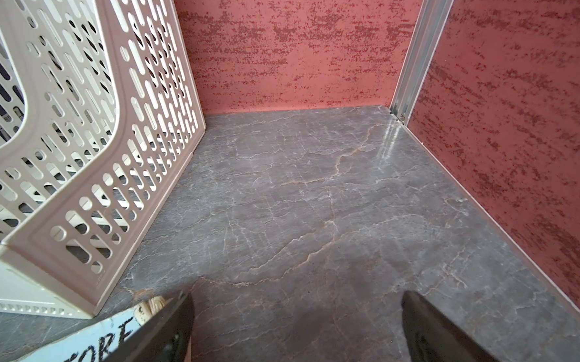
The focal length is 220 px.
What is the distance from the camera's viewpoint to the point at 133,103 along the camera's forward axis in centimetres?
20.3

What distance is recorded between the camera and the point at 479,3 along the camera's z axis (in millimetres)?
300

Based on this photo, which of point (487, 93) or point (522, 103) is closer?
point (522, 103)

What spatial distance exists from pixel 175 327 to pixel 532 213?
37.8 cm

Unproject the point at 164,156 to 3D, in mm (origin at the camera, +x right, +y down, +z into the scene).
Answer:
(-142, -26, 253)

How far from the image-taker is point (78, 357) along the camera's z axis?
132 millimetres

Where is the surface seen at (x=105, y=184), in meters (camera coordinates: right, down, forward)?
(-0.146, 0.002, 0.177)

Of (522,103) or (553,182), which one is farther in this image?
(522,103)

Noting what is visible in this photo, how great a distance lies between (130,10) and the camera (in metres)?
0.192

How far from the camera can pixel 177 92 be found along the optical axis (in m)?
0.269

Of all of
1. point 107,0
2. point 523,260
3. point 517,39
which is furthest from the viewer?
point 517,39

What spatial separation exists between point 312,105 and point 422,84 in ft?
0.696

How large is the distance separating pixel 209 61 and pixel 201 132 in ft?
0.408

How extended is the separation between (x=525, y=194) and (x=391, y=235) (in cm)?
19.0

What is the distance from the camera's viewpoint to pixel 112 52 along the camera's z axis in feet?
0.581

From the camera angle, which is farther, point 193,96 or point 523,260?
point 193,96

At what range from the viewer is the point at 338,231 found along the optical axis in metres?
0.232

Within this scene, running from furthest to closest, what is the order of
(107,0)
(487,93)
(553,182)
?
(487,93)
(553,182)
(107,0)

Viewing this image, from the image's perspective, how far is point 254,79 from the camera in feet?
1.336

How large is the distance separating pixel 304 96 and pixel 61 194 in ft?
1.253

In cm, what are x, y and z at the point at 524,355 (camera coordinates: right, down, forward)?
(17.1, 11.9, 15.9)

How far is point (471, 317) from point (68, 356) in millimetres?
281

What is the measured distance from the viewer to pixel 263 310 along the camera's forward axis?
0.586ft
